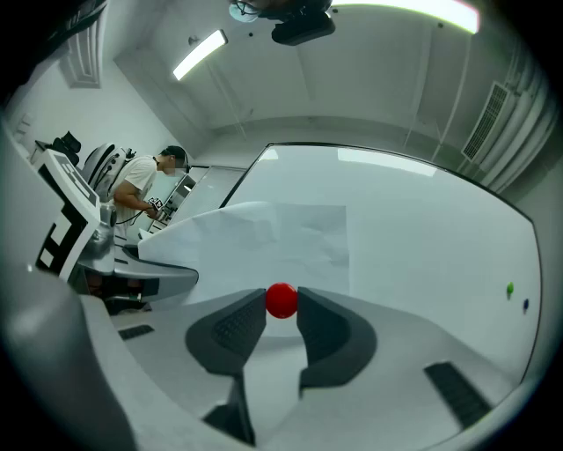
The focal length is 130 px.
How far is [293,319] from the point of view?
20.4cm

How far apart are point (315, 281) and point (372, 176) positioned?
0.948ft

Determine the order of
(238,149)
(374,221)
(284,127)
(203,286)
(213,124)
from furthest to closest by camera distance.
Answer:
(213,124)
(238,149)
(284,127)
(374,221)
(203,286)

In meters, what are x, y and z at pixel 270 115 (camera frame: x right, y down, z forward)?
(-0.187, -1.850, 1.921)

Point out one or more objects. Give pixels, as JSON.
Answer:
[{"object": "whiteboard", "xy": [422, 229]}]

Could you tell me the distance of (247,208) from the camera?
18.3 centimetres

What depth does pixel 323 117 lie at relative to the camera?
1595 mm

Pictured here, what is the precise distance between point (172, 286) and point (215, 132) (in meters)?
3.812

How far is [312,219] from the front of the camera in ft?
0.879

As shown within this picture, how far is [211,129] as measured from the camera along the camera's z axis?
257.5 centimetres

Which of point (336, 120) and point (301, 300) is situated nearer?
point (301, 300)

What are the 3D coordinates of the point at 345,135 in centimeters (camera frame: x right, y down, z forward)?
(94.3, -129.8, 163.9)

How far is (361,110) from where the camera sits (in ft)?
4.060

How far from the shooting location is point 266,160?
0.448 metres

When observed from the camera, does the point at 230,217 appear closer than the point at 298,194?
Yes

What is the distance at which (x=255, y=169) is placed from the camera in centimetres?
44.2

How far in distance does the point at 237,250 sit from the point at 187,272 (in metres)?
0.070

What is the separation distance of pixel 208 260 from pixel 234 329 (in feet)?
0.392
